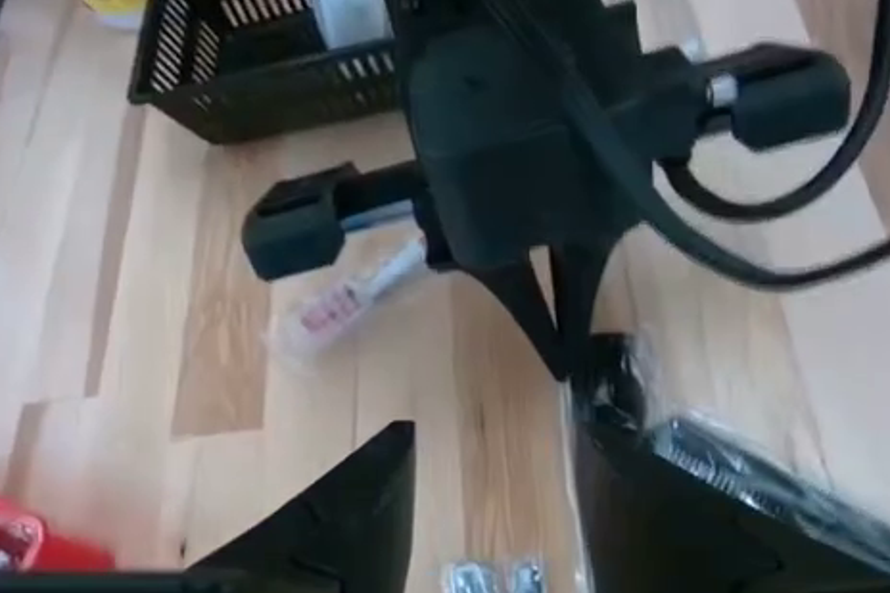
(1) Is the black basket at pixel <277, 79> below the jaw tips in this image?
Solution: no
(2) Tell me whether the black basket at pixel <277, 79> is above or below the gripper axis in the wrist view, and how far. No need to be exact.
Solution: 68mm up
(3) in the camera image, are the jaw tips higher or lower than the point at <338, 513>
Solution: higher
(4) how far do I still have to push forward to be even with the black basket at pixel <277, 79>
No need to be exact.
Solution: roughly 222mm
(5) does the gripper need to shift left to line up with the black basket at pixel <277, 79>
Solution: yes
